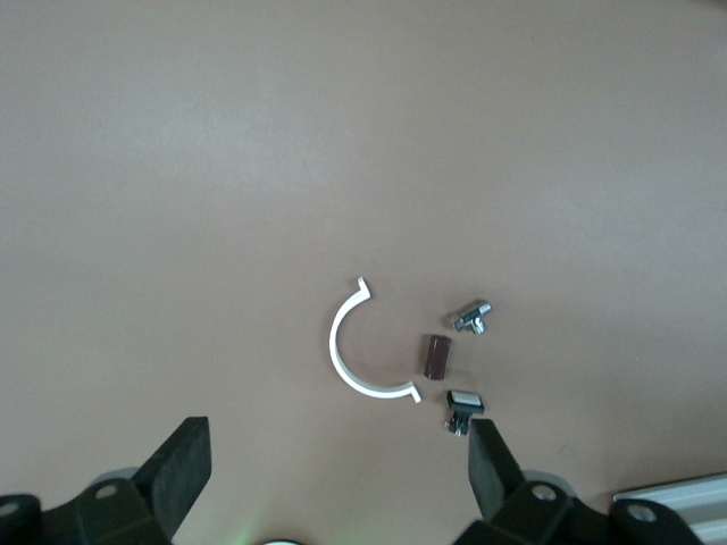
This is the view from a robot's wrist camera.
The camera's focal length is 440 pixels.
The surface at (281,245) is how far from the camera (inches)? Round it.
Answer: 25in.
Where in the image can you see the white curved clip? If it isn't there, say unknown.
Answer: (336,359)
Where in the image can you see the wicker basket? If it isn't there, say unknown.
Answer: unknown
Has the surface at (470,154) got more than 30in of space between it and the camera? Yes or no?
Answer: No.
